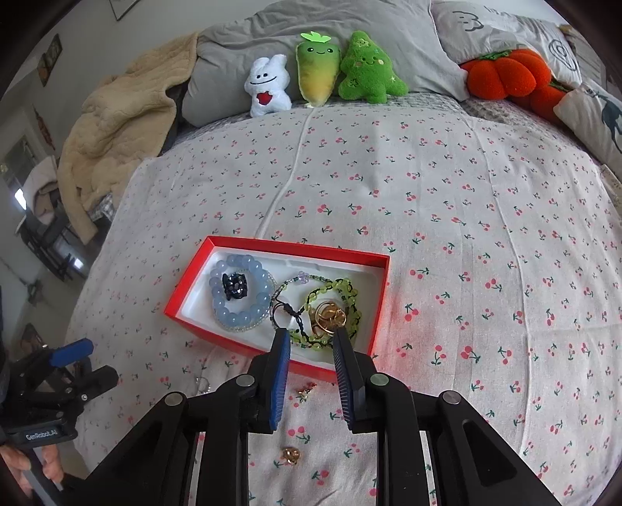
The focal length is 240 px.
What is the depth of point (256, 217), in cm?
29.8
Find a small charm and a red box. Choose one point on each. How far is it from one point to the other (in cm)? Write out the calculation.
Small charm: pixel (234, 283), depth ≈ 19.7 cm
Red box: pixel (189, 306), depth ≈ 20.3 cm
Gap in the image plane ≈ 5.4 cm
Depth gap = 20.3 - 19.7 = 0.6 cm
Distance = √(gap in the image plane² + depth gap²) = √(5.4² + 0.6²) = 5.4 cm
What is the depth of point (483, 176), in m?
0.25
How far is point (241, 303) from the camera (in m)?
0.20
